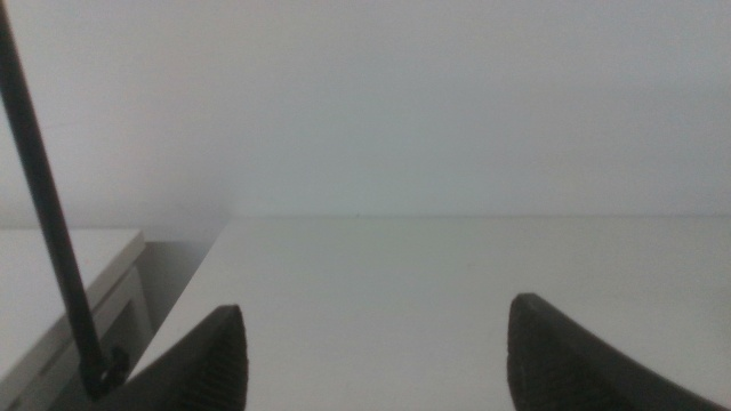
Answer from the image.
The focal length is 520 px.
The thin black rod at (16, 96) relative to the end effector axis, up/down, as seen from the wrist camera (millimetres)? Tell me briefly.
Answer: 11 mm up in the wrist view.
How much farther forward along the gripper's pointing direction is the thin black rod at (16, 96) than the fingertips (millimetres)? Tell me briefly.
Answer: Estimated 284 mm.
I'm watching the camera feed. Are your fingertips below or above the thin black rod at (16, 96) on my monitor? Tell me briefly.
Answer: In the image, the fingertips are below the thin black rod at (16, 96).
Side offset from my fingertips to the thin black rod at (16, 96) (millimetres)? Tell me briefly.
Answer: 259 mm left or so.
